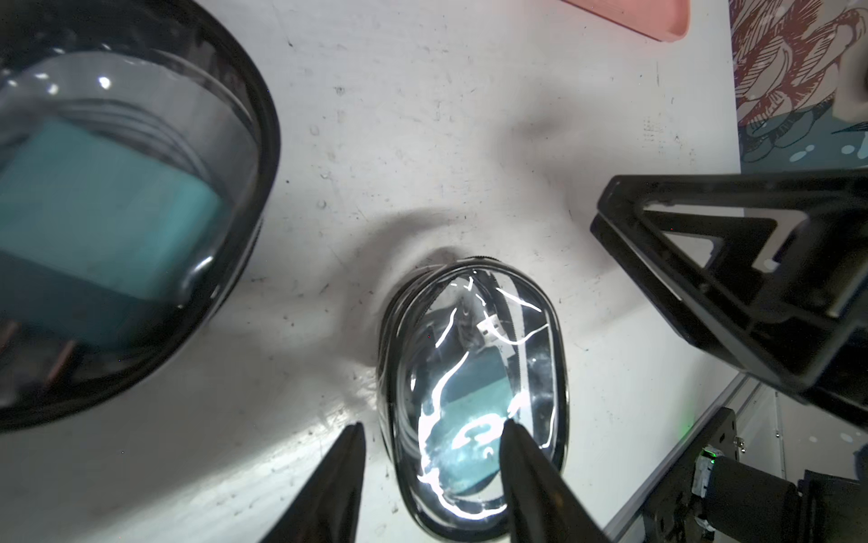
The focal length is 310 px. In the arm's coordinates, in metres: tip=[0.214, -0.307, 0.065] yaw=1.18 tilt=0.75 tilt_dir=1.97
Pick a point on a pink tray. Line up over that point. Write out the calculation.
Pink tray: pixel (658, 19)
Spot straight below the gripper: (404, 415)
Error right in the picture ≈ 0.274 m
Error up in the picture ≈ 0.271 m
Picture right, in the arm's axes = (cos(yaw), sin(yaw)) = (cos(1.18), sin(1.18)) = (0.381, 0.925)
Picture up, in the arm's axes = (-sin(yaw), cos(yaw)) = (-0.925, 0.381)
Move = error right × picture right + error up × picture up = 0.274 × (0.381, 0.925) + 0.271 × (-0.925, 0.381) = (-0.146, 0.357) m
Goal = tip + move = (0.214, -0.307) + (-0.146, 0.357) = (0.068, 0.050) m
Length of the move = √((-0.146)² + 0.357²) = 0.386 m
Lined up before moving (within 0.02 m)? 0.386 ≥ 0.02, so no
